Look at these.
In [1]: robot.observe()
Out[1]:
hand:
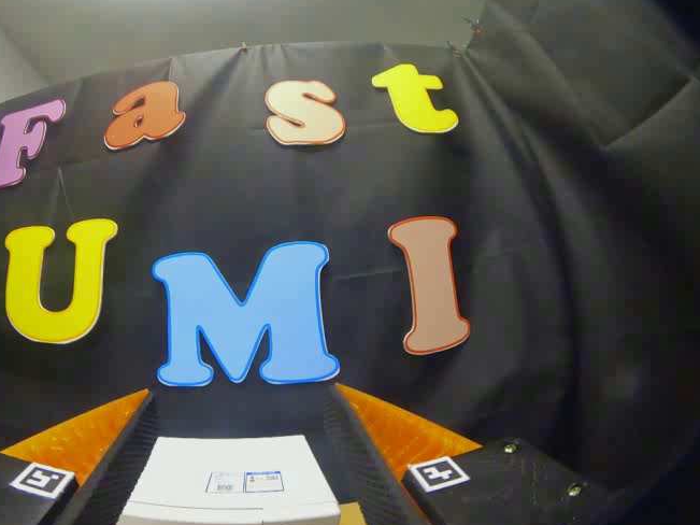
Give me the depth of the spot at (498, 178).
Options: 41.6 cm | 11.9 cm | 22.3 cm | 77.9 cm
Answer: 77.9 cm
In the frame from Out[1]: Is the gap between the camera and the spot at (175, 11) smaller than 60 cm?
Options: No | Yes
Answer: No
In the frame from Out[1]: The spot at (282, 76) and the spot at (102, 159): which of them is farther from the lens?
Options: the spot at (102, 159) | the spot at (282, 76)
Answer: the spot at (282, 76)
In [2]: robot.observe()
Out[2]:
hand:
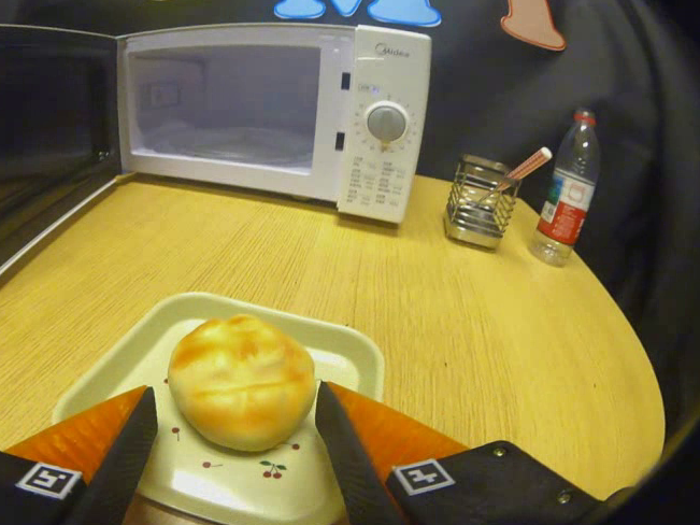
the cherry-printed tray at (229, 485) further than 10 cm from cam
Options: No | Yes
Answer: Yes
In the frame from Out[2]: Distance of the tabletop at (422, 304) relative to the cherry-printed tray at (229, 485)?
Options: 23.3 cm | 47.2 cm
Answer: 23.3 cm
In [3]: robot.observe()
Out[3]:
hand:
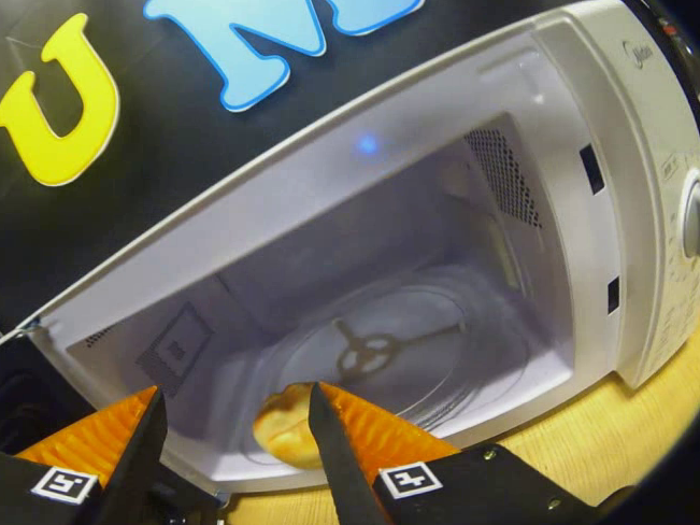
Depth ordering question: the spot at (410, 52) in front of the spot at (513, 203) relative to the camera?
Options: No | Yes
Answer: No
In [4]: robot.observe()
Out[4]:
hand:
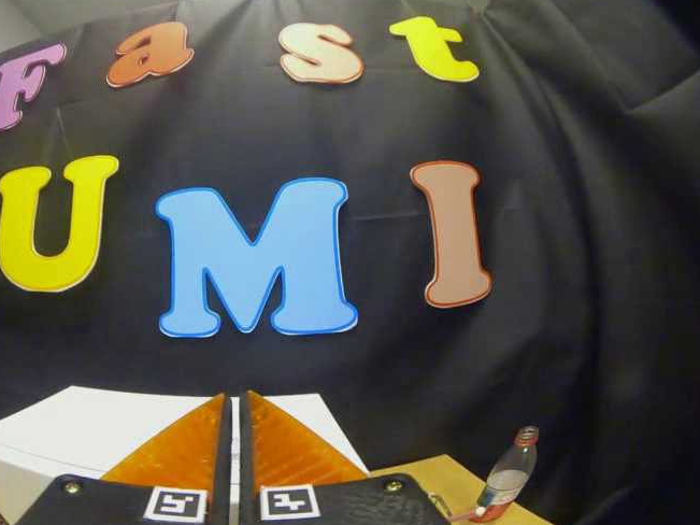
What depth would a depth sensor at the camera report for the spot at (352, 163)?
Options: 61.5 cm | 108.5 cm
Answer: 61.5 cm
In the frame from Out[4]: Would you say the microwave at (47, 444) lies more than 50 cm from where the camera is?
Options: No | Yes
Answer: No
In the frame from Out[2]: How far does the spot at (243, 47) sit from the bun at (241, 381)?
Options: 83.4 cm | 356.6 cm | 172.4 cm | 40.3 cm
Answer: 40.3 cm
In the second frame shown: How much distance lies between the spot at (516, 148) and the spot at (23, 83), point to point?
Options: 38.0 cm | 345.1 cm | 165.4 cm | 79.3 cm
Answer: 79.3 cm
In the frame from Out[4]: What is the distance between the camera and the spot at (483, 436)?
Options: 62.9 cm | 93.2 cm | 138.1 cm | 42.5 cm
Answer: 62.9 cm
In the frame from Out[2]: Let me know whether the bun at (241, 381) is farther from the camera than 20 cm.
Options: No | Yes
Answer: No
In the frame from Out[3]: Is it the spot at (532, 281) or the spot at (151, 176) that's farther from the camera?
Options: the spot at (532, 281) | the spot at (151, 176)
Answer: the spot at (151, 176)
